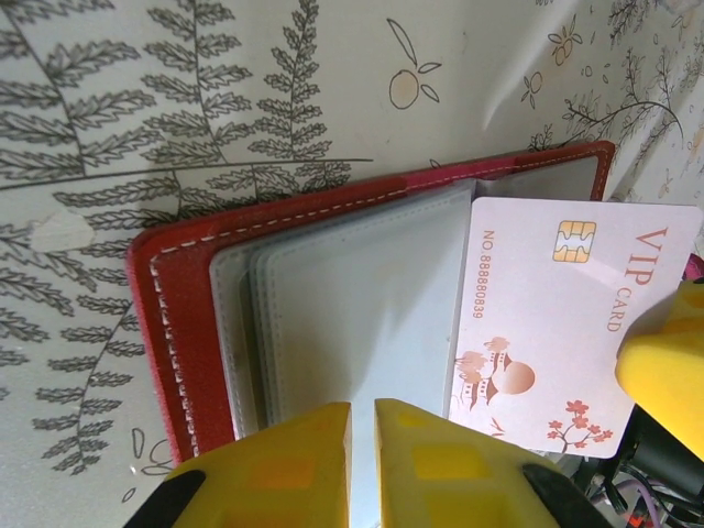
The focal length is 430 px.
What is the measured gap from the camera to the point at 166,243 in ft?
0.214

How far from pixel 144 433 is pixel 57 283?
1.33 inches

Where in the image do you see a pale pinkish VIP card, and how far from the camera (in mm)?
(550, 319), 116 mm

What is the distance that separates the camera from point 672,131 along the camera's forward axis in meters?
0.207

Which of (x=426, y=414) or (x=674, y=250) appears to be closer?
(x=426, y=414)

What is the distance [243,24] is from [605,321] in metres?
0.110

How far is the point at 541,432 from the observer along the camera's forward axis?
0.132 m

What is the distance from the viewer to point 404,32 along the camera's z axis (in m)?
0.085

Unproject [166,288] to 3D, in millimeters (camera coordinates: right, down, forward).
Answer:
(-29, 4, 67)

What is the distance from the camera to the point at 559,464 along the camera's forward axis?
297 millimetres

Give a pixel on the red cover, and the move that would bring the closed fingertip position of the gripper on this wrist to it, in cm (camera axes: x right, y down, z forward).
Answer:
(176, 319), offset (-3.1, -2.5, -2.5)

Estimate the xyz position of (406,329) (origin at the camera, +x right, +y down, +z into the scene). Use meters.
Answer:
(0.012, 0.016, 0.105)

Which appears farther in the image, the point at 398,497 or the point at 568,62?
the point at 568,62

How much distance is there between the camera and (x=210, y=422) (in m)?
0.079

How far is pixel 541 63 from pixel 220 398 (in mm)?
118

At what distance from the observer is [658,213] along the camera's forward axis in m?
0.100

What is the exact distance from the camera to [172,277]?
67mm

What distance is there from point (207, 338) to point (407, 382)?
0.193 ft

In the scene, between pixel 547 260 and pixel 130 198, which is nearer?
pixel 130 198
